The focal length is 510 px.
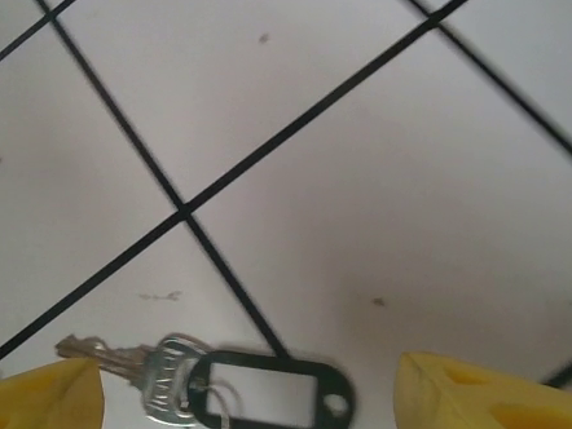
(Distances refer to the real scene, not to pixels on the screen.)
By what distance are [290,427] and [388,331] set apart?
0.126 feet

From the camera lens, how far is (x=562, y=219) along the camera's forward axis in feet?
0.483

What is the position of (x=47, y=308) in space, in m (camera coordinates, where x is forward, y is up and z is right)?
(0.164, -0.031, -0.079)

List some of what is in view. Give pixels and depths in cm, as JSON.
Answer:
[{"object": "key", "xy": [145, 370], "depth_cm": 15.5}]

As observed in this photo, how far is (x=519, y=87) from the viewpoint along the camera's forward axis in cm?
15.6

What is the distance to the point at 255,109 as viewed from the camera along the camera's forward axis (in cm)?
16.7

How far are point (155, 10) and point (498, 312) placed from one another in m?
0.150

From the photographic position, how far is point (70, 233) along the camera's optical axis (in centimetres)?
16.8

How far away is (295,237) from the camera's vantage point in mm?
157

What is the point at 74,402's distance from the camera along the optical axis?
79mm

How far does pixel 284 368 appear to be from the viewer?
0.148m

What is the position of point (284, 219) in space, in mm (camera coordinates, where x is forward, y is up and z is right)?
(158, -1, -1)

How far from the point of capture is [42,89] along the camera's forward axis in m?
0.182

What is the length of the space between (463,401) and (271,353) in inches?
3.26

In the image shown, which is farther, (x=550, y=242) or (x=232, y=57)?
(x=232, y=57)

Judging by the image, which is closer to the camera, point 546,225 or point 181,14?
point 546,225
